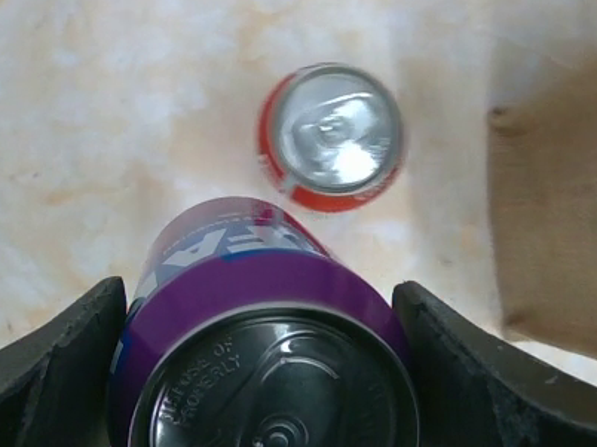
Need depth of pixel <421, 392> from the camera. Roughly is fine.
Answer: 5 in
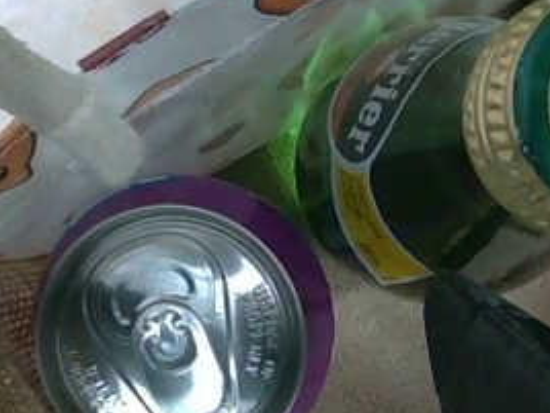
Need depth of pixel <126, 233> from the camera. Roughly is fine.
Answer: 6 in
